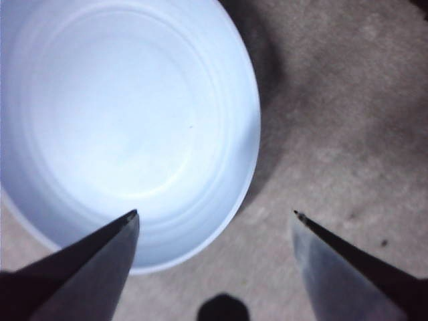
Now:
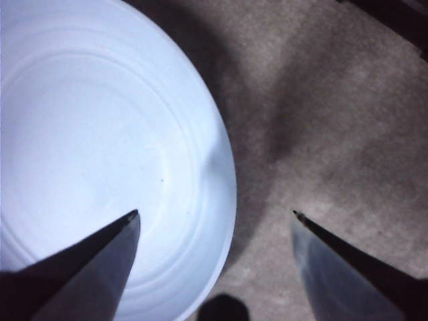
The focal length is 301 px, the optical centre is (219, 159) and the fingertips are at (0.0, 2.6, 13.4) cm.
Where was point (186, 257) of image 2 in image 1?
[208, 197]
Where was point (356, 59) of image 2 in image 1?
[368, 20]
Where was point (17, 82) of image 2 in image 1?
[65, 34]
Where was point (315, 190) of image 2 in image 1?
[326, 137]
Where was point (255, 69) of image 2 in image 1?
[280, 28]
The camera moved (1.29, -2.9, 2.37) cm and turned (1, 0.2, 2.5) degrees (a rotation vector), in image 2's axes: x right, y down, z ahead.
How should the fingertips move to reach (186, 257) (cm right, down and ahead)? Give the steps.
Same point in image 1: (208, 197)
Lens distortion: small
Without the rotation = (208, 197) rotated by (-1, -0.2, -2.5) degrees = (209, 203)
Shift in y = 203 - 257 = -54 px
Pixels from centre = 203 - 159 = 44 px
Depth = (focal length * move down - pixels from centre * move ahead) / shift = (301 * (-2.9) - 44 * 2.37) / (-54) = (-872.9 - 104.28) / (-54) = -977.18 / (-54) = 18.1 cm
Right of the camera = (x - centre x) * depth / focal length = (186 - 219) * 18.1 / 301 = -2.0 cm
Down from the camera = (y - centre y) * depth / focal length = (257 - 159) * 18.1 / 301 = 5.9 cm
From the fingertips = (right, down, depth) - fingertips = (-2.0, 5.9, 18.1) - (0.0, 2.6, 13.4) = (-2.0, 3.3, 4.7) cm
Is that point where the fingertips would close? no
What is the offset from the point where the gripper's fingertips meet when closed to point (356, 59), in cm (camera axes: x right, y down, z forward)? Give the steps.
Same point in image 1: (368, 20)
Lens distortion: small
Without the rotation = (368, 20) rotated by (-1, -0.2, -2.5) degrees = (359, 20)
Shift in y = 20 - 59 = -39 px
Pixels from centre = 20 - 159 = -139 px
Depth = (focal length * move down - pixels from centre * move ahead) / shift = (301 * (-2.9) - (-139) * 2.37) / (-39) = (-872.9 - (-329.43)) / (-39) = -543.47 / (-39) = 13.9 cm
Right of the camera = (x - centre x) * depth / focal length = (356 - 219) * 13.9 / 301 = 6.3 cm
Down from the camera = (y - centre y) * depth / focal length = (59 - 159) * 13.9 / 301 = -4.6 cm
From the fingertips = (right, down, depth) - fingertips = (6.3, -4.6, 13.9) - (0.0, 2.6, 13.4) = (6.3, -7.2, 0.5) cm
Is that point where the fingertips would close? no
